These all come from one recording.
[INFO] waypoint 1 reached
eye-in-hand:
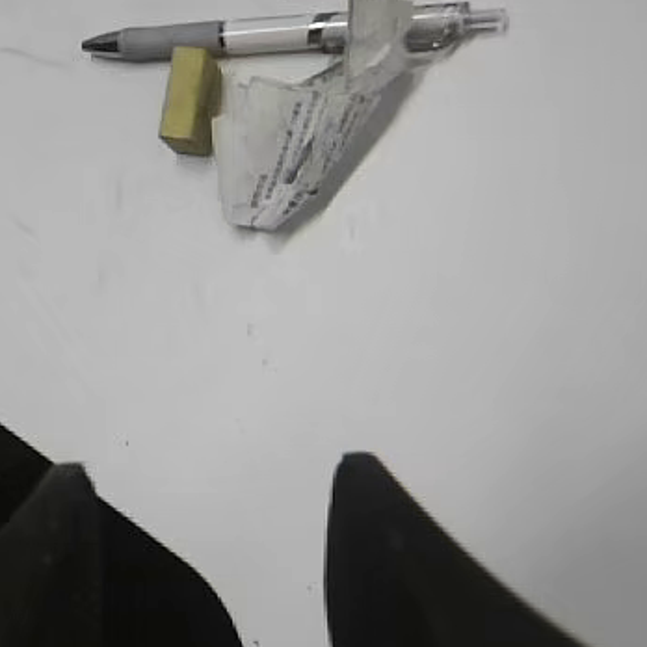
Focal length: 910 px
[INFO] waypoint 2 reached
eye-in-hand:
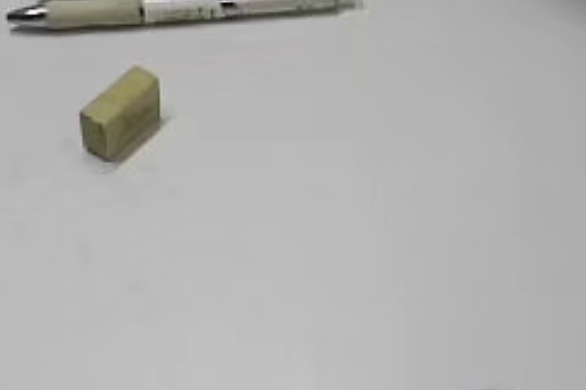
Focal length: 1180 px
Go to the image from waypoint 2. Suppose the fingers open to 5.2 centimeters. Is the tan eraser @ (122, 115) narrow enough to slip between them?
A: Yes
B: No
A
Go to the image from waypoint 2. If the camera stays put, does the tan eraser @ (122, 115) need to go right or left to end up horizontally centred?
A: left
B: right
B
